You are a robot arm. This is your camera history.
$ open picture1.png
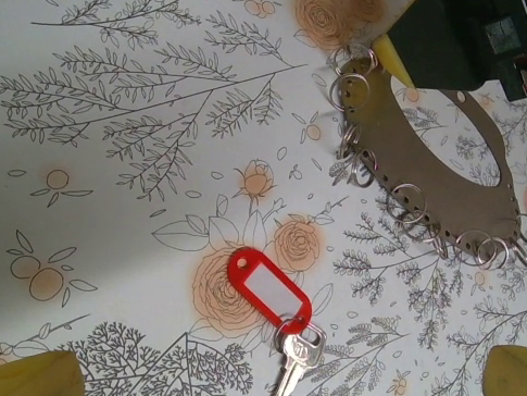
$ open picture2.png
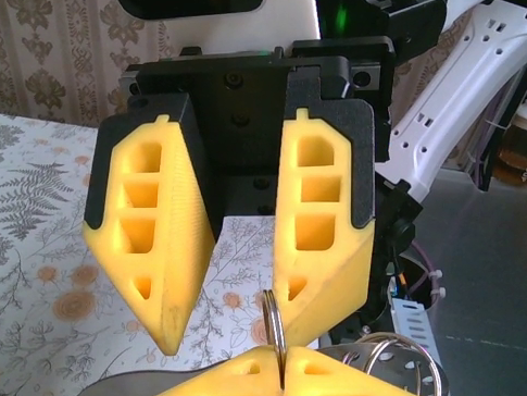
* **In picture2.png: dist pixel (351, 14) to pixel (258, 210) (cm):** 11.9
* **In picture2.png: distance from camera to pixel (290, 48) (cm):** 14.5
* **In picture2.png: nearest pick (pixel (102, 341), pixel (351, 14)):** pixel (351, 14)
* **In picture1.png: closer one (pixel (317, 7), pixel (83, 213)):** pixel (83, 213)
